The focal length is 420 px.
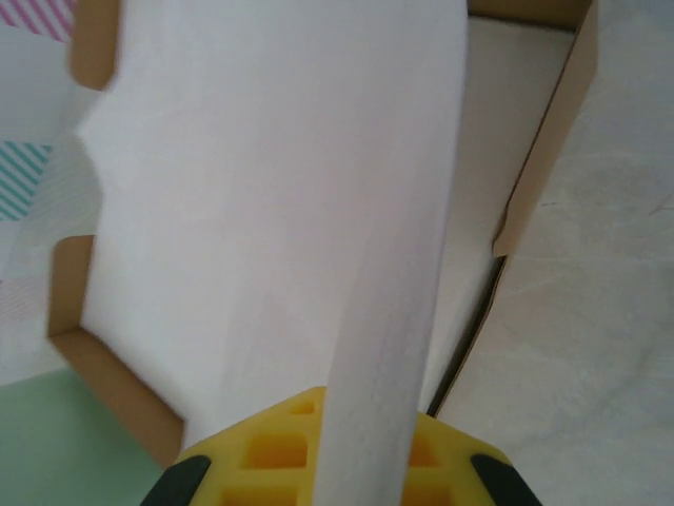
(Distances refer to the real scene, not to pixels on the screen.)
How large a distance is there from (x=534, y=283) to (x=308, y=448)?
115 mm

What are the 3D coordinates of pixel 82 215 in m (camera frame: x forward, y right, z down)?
(0.317, -0.193, -0.030)

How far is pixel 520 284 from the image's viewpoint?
15.2cm

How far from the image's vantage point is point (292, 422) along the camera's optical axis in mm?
74

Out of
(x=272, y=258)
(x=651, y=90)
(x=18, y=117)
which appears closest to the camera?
(x=651, y=90)

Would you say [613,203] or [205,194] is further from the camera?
[205,194]

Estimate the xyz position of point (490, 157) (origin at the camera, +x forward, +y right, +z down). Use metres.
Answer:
(0.152, 0.058, -0.036)

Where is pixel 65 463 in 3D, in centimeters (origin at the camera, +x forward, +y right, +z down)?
(20.2, -13.1, 10.3)

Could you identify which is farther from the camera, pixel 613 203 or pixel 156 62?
pixel 156 62

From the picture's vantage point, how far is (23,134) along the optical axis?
0.308 metres

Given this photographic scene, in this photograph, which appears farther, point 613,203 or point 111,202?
point 111,202

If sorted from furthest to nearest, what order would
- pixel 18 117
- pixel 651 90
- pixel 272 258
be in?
pixel 18 117 > pixel 272 258 > pixel 651 90

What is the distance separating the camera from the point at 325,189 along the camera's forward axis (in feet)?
0.528

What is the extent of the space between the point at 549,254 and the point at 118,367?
22.5cm

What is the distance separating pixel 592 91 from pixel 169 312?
20.4 cm

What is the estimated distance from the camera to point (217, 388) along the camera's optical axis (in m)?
0.198

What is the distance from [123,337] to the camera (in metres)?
0.234

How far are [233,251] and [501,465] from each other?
0.484 feet

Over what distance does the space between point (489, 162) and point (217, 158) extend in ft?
0.380

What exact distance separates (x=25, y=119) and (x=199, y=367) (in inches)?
9.53

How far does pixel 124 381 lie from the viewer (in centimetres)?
22.6

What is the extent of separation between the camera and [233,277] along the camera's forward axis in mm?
189

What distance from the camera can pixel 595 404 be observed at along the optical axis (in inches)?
5.62
